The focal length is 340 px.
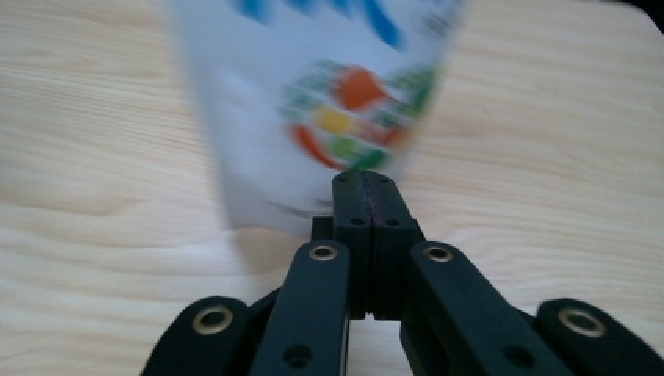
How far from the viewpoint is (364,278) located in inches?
3.20

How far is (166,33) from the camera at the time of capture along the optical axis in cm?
25.6

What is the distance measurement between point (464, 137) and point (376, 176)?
111 mm

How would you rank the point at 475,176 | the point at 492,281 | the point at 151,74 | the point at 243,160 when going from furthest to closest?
the point at 151,74 > the point at 475,176 > the point at 492,281 > the point at 243,160

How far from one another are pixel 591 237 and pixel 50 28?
0.374 m

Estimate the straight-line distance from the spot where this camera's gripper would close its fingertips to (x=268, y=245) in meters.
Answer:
0.054

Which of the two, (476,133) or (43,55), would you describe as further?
(43,55)

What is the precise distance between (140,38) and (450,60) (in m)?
0.230

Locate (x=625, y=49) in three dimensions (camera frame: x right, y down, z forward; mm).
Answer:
(235, -112, 269)

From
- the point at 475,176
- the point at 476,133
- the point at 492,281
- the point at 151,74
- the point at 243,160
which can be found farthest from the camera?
the point at 151,74

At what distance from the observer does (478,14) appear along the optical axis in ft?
0.969

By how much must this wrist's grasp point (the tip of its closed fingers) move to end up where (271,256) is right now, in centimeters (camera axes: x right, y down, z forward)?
(-3.4, 2.0, 3.3)

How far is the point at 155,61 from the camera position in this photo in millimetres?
232

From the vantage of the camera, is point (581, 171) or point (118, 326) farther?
point (581, 171)

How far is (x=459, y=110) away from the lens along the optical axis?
8.38 inches

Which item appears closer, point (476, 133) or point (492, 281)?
point (492, 281)

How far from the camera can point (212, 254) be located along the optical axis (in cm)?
14.5

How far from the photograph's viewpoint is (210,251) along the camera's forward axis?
14.5 centimetres

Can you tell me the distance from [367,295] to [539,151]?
163 mm

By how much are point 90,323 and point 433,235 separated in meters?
0.142

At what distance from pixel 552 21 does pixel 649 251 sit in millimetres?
229

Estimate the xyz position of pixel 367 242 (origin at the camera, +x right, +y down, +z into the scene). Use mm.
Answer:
(9, 12, 80)

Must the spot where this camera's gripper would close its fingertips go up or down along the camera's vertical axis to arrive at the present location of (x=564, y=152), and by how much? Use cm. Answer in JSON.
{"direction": "up", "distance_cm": 2.9}

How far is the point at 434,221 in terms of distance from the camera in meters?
0.160

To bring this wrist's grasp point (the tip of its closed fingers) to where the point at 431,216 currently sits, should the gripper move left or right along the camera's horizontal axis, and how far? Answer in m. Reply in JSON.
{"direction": "right", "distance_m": 0.039}

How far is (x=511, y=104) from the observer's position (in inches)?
8.62

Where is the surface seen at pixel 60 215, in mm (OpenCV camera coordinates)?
(-123, 12, 153)
